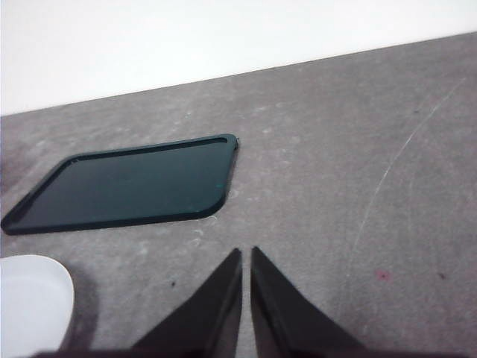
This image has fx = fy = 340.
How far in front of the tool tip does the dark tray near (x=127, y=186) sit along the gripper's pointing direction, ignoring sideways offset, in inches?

10.6 in

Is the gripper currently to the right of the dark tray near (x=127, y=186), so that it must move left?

Yep

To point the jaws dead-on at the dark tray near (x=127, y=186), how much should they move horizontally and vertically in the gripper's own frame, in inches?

Left: 5.6 in, then down: 3.3 in

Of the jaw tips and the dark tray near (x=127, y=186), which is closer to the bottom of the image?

The jaw tips

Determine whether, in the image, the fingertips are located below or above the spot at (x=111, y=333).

Above

